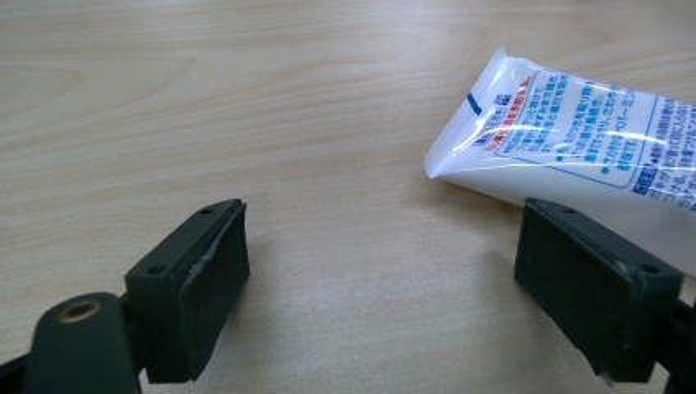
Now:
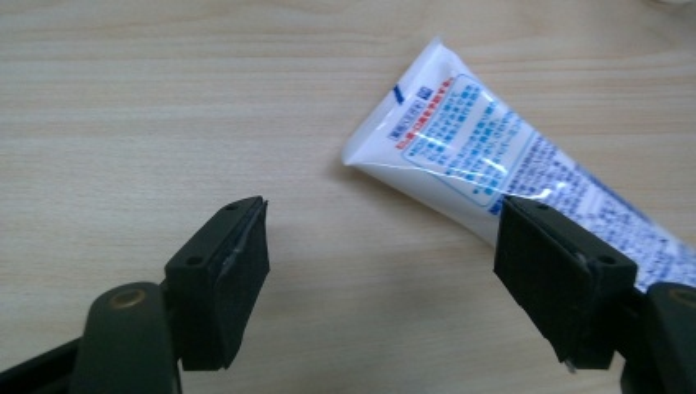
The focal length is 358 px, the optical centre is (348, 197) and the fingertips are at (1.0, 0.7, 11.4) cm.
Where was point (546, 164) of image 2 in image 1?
[693, 122]
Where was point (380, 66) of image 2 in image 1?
[446, 94]
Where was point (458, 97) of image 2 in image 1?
[543, 91]
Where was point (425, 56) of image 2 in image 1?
[492, 69]
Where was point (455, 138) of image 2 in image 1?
[554, 128]
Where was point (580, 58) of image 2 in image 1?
[668, 53]
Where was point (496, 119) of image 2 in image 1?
[599, 96]
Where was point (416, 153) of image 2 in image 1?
[511, 150]
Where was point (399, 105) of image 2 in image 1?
[478, 115]
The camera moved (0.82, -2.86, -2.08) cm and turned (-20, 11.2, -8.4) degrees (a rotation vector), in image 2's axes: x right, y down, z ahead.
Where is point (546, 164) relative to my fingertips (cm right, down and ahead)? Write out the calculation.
In image 1: (693, 122)
Lens distortion: small
With the camera's turn undone = (693, 122) rotated by (20, -11.2, 8.4) degrees = (621, 47)
Shift in y = 47 − 164 = -117 px
Pixels from centre = 47 − 197 = -150 px
Depth = (focal length × move down − pixels from centre × move ahead) / shift = (358 × (-2.86) − (-150) × (-2.08)) / (-117) = (-1023.88 − 312) / (-117) = -1335.88 / (-117) = 11.4 cm
Right of the camera = (x − centre x) × depth / focal length = (546 − 348) × 11.4 / 358 = 6.3 cm
Down from the camera = (y − centre y) × depth / focal length = (164 − 197) × 11.4 / 358 = -1.1 cm
Offset = (right, down, depth) − fingertips = (6.3, -1.1, 11.4) − (1.0, 0.7, 11.4) = (5.3, -1.8, 0.0) cm
Would the fingertips close on that exact spot? no
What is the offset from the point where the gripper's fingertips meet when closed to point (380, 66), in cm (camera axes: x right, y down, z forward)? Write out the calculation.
In image 1: (446, 94)
Lens distortion: small
With the camera's turn undone = (446, 94) rotated by (20, -11.2, 8.4) degrees = (409, -41)
Shift in y = -41 − 66 = -107 px
Pixels from centre = -41 − 197 = -238 px
Depth = (focal length × move down − pixels from centre × move ahead) / shift = (358 × (-2.86) − (-238) × (-2.08)) / (-107) = (-1023.88 − 495.04) / (-107) = -1518.92 / (-107) = 14.2 cm
Right of the camera = (x − centre x) × depth / focal length = (380 − 348) × 14.2 / 358 = 1.3 cm
Down from the camera = (y − centre y) × depth / focal length = (66 − 197) × 14.2 / 358 = -5.2 cm
Offset = (right, down, depth) − fingertips = (1.3, -5.2, 14.2) − (1.0, 0.7, 11.4) = (0.3, -5.9, 2.8) cm
Would the fingertips close on that exact spot? no
